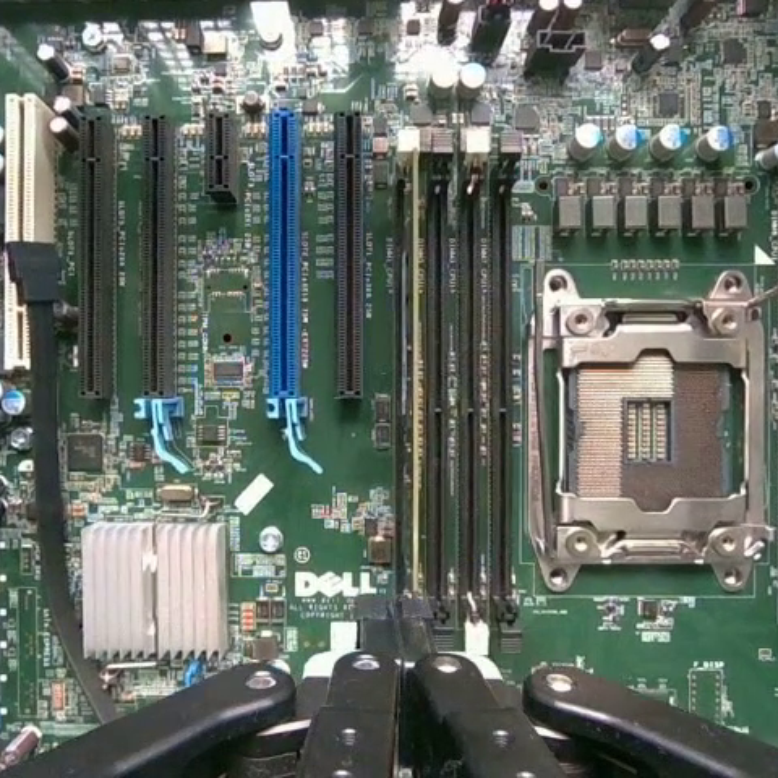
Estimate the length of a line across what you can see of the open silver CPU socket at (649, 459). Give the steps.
True size ≈ 8.4 cm
Edge pixels: (649, 300), (649, 563)
Size in pixels = 563 − 300 = 263 px
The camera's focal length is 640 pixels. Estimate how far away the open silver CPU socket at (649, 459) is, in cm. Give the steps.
Depth = focal length × true size / size in pixels = 640 × 8.4 / 263 = 20.4 cm
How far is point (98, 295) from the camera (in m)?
0.204
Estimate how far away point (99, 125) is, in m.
0.202
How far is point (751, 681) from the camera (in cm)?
20.7
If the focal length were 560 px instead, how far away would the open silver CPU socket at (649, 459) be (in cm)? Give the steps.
Depth = focal length × true size / size in pixels = 560 × 8.4 / 263 = 17.9 cm
